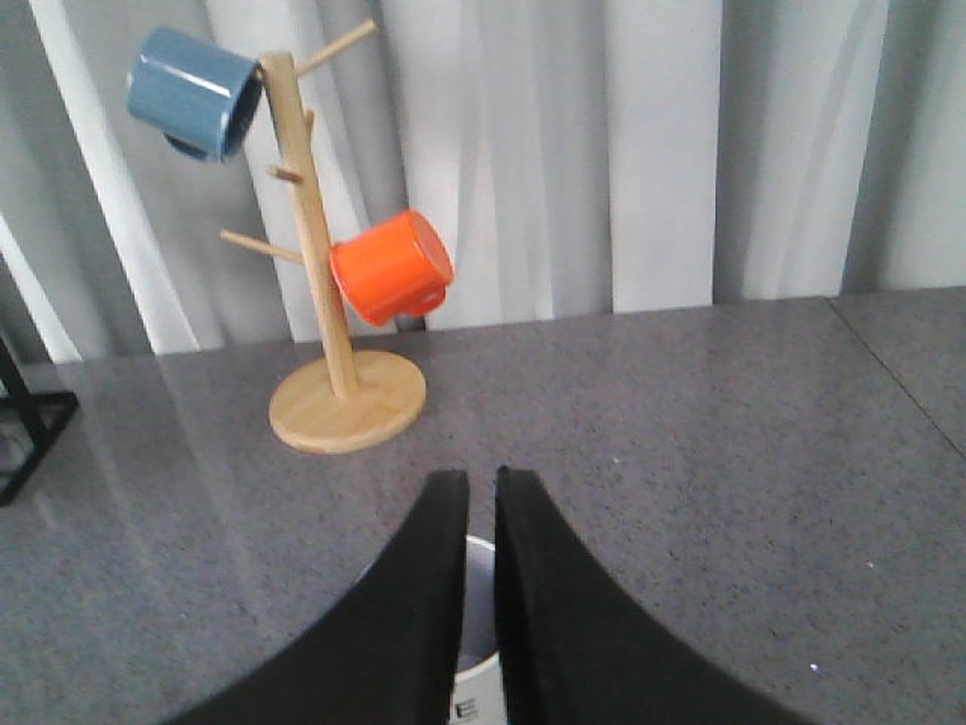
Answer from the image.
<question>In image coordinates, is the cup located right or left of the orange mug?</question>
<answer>Left</answer>
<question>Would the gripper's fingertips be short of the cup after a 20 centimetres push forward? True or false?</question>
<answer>True</answer>
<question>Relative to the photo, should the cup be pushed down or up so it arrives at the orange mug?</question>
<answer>Down</answer>
